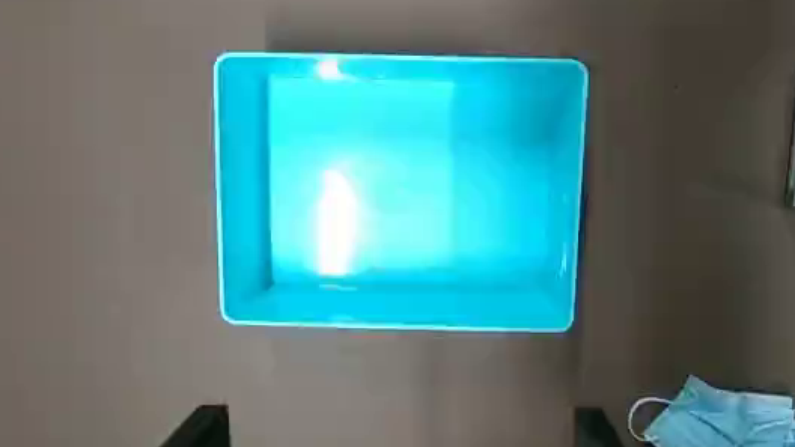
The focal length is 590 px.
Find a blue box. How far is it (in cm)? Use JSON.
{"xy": [398, 191], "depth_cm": 61.1}
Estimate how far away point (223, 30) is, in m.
0.59
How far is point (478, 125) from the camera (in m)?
0.60
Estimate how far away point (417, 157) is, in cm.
60.6
